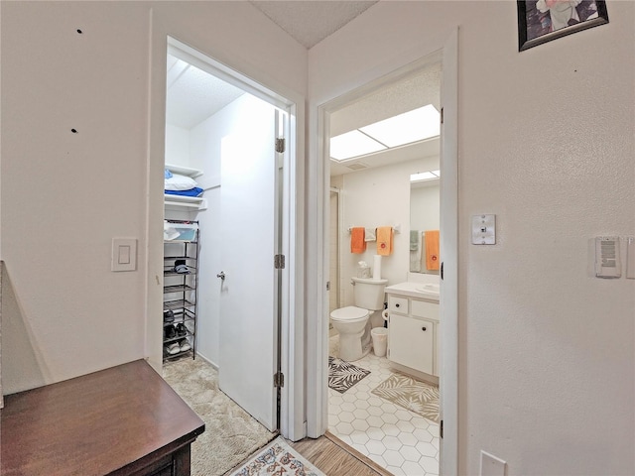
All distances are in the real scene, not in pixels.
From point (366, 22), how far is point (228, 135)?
4.45 feet

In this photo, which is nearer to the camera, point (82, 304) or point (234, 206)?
point (82, 304)

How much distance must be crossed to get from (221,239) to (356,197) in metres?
2.03

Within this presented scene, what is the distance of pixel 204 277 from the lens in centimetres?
271

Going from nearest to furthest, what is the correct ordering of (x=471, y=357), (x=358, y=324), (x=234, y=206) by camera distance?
(x=471, y=357) → (x=234, y=206) → (x=358, y=324)

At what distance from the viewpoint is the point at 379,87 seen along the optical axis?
143 centimetres

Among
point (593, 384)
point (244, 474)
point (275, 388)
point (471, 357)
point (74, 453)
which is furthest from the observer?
point (275, 388)

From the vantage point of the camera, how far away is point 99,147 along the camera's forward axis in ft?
3.07

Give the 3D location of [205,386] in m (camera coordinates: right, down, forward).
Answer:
(-0.92, 1.22, 2.21)

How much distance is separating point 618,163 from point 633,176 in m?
0.05

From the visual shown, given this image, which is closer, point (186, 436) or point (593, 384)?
point (186, 436)

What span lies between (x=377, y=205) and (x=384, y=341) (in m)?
1.61

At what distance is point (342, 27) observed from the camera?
156cm

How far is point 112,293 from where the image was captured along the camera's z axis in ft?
3.14

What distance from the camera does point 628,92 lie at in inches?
32.1

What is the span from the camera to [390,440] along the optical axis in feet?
5.48

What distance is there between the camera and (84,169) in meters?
0.91

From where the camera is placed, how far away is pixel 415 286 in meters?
2.77

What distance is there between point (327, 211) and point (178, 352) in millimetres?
2193

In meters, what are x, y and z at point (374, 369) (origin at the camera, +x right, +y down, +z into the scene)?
(0.56, 1.28, 2.63)

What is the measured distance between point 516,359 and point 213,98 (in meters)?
2.66

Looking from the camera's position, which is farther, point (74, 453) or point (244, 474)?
point (244, 474)

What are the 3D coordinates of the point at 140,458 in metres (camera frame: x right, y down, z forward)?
(-0.36, 0.45, 0.54)
